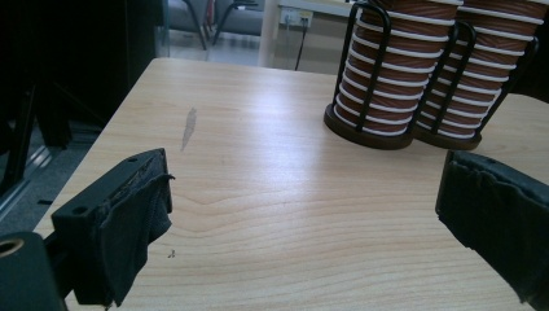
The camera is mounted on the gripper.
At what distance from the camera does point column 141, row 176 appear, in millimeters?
Measured from the camera, point column 141, row 176 is 74 millimeters away.
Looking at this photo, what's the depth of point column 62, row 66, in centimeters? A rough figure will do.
The camera sees point column 62, row 66 at a depth of 120 centimeters.
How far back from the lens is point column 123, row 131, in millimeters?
The camera is separated from point column 123, row 131 by 257 millimeters.
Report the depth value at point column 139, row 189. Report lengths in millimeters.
Point column 139, row 189 lies at roughly 70 millimeters from the camera.
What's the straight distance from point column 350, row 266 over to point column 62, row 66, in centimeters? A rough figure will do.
A string stretched from point column 350, row 266 to point column 62, row 66 would measure 147 centimeters.
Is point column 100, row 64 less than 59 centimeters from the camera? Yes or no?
No
